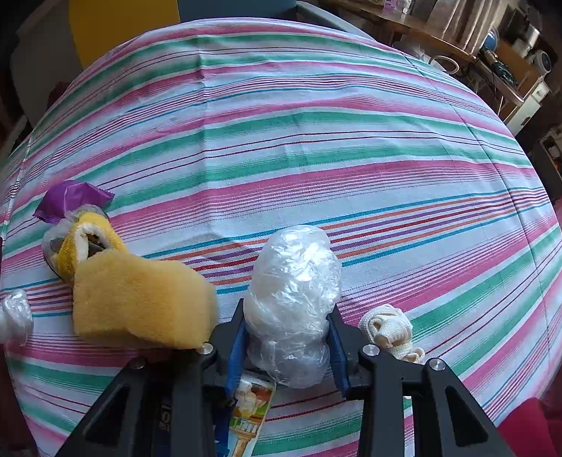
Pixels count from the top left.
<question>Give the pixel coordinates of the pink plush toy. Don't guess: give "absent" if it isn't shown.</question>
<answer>absent</answer>
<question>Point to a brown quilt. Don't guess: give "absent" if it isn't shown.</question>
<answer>absent</answer>
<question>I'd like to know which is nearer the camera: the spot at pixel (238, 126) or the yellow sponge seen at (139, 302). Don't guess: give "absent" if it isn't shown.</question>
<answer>yellow sponge seen at (139, 302)</answer>
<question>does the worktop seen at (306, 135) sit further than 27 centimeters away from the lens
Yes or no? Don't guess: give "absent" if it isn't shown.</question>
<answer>No</answer>
